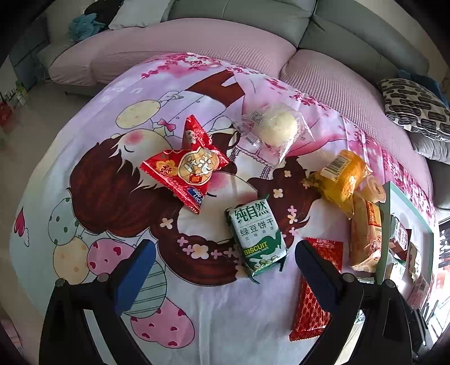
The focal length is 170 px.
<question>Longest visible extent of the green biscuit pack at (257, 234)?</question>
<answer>6.1 cm</answer>
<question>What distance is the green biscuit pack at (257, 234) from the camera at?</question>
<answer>14.9 cm</answer>
